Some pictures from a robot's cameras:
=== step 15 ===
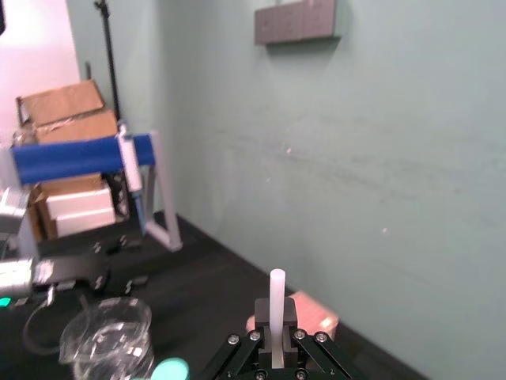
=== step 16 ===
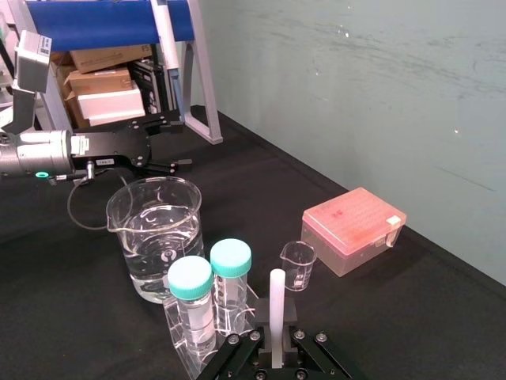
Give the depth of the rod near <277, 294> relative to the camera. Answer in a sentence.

The camera is separated from the rod near <277, 294> by 5.9 in.

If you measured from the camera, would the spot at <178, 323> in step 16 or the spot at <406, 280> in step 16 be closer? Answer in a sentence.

Checking the spot at <178, 323> in step 16 against the spot at <406, 280> in step 16, the one with less depth is the spot at <178, 323> in step 16.

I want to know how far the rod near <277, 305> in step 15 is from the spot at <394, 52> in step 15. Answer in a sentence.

The distance of the rod near <277, 305> in step 15 from the spot at <394, 52> in step 15 is about 26.2 in.

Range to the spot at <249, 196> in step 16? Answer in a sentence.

The camera depth at the spot at <249, 196> in step 16 is 21.2 in.

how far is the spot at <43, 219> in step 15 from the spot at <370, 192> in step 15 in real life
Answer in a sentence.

The 3D distance between the spot at <370, 192> in step 15 and the spot at <43, 219> in step 15 comes to 70.8 in.

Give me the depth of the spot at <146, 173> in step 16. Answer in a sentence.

Measured from the camera, the spot at <146, 173> in step 16 is 16.4 in away.

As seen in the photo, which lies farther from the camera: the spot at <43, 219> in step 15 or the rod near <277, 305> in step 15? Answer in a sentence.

Ranking the spot at <43, 219> in step 15 and the rod near <277, 305> in step 15 by depth, the farther comes out as the spot at <43, 219> in step 15.

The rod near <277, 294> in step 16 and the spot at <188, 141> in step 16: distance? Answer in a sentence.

The vector from the rod near <277, 294> in step 16 to the spot at <188, 141> in step 16 has a length of 23.6 in.

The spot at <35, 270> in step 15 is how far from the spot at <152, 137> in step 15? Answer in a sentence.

The distance from the spot at <152, 137> in step 15 to the spot at <35, 270> in step 15 is 14.3 in.

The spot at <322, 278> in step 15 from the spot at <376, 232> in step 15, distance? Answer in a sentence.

The spot at <322, 278> in step 15 and the spot at <376, 232> in step 15 sit about 10.1 in from each other.

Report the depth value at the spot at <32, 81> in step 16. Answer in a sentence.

Seen from the camera, the spot at <32, 81> in step 16 lies at a depth of 11.7 in.

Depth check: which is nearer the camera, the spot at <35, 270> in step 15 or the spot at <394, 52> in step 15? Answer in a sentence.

Between the spot at <35, 270> in step 15 and the spot at <394, 52> in step 15, the one closer to the camera is the spot at <35, 270> in step 15.

